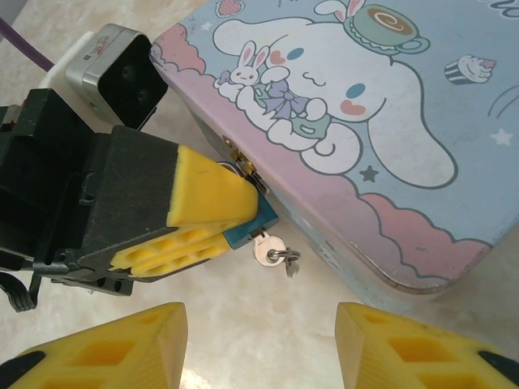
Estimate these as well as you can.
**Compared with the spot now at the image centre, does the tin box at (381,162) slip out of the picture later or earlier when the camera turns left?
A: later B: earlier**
B: earlier

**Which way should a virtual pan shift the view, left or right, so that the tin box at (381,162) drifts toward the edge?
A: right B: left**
B: left

